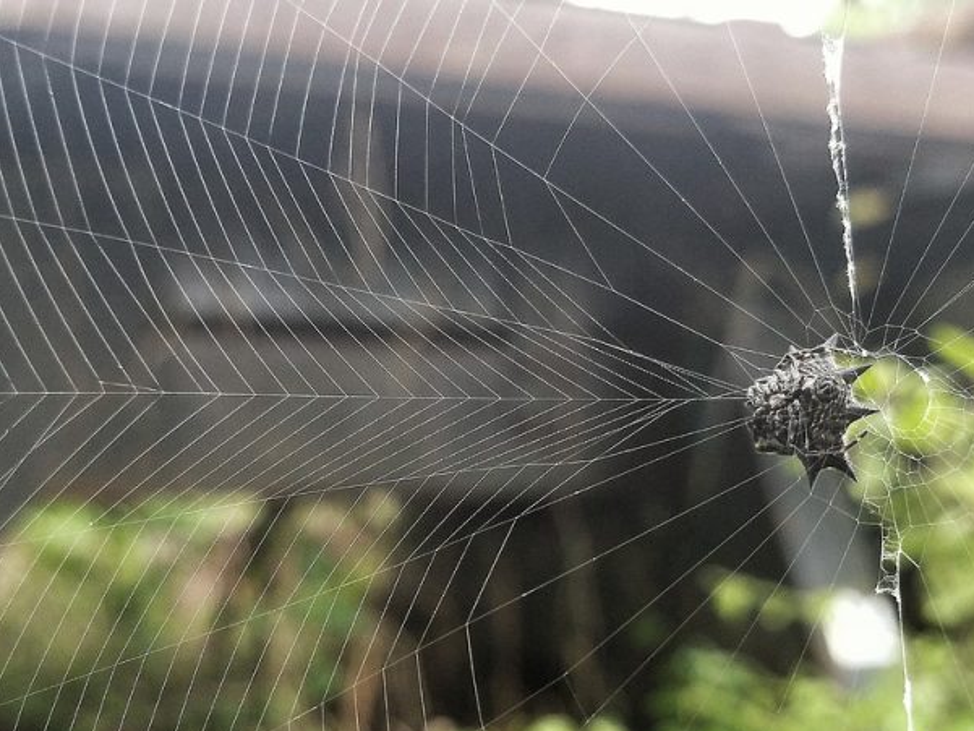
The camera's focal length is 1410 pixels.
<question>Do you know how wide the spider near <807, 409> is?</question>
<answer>around 1.1 cm</answer>
